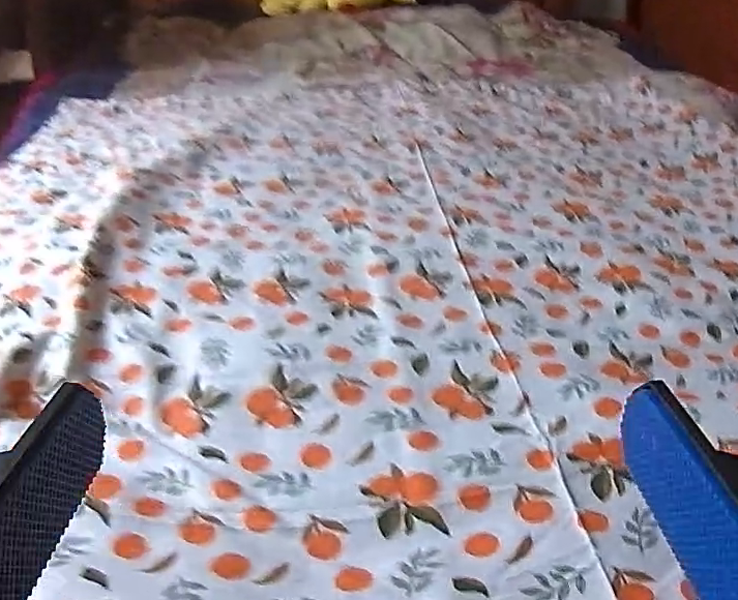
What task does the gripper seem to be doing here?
Probably making a bed

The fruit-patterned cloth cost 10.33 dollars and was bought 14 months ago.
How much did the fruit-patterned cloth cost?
10.33 dollars

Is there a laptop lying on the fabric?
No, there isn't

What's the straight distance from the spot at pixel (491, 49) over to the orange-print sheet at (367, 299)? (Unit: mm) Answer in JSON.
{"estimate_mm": 1208}

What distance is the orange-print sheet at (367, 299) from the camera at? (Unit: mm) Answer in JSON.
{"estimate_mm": 601}

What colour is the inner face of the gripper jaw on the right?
Blue

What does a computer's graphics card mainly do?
It produces the images that are shown on the screen.

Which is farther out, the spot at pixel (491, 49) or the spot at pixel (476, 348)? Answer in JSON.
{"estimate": "spot at pixel (491, 49)"}

